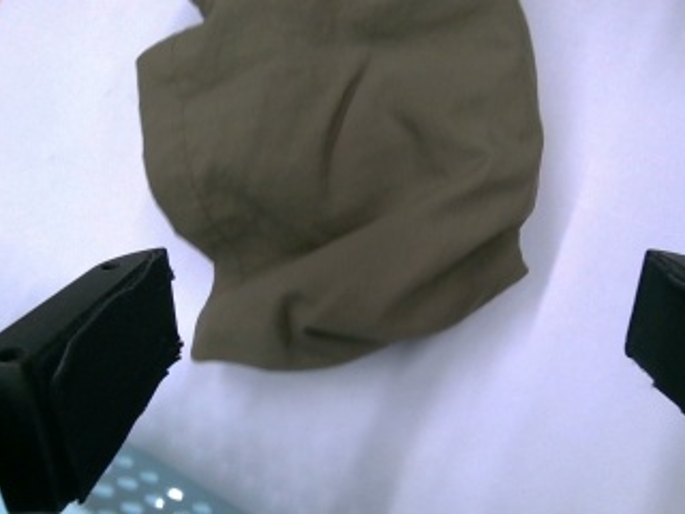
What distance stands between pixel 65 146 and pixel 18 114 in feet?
0.151

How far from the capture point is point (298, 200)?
0.187 meters

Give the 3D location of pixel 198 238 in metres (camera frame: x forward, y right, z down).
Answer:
(0.205, -0.063, -0.008)

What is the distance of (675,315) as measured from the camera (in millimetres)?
77

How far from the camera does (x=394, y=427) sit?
0.210m

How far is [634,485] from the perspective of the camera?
18.6cm

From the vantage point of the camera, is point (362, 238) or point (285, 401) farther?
point (285, 401)

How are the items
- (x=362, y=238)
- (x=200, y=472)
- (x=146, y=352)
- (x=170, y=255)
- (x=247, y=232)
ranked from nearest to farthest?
(x=146, y=352), (x=362, y=238), (x=247, y=232), (x=200, y=472), (x=170, y=255)

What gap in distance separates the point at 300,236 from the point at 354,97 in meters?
0.061

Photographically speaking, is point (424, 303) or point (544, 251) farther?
point (544, 251)

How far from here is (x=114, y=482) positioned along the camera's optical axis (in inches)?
7.57

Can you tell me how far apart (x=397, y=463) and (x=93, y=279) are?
0.168 meters

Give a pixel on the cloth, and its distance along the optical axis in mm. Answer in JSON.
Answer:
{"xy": [341, 170], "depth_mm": 184}

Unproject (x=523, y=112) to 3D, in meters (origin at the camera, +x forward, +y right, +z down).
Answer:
(0.185, 0.074, -0.059)

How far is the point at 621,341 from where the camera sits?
0.200 meters

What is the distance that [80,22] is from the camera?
1.013 ft

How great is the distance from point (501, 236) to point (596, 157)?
0.085 metres

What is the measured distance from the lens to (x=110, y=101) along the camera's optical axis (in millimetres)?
288
